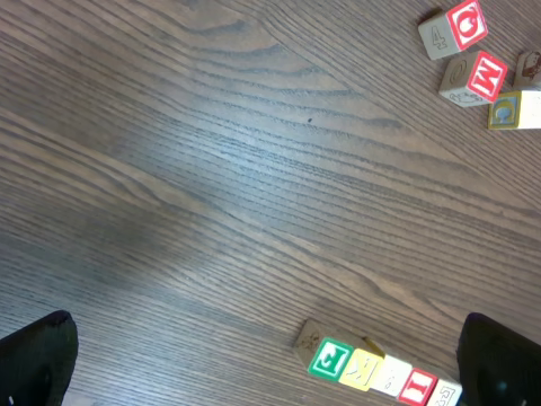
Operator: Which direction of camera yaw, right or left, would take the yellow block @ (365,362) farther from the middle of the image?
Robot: left
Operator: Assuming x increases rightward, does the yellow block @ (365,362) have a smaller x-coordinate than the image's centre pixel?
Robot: no
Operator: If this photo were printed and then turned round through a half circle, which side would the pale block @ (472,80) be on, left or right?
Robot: left
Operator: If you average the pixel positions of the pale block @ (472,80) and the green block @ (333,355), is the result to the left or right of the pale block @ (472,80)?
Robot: left
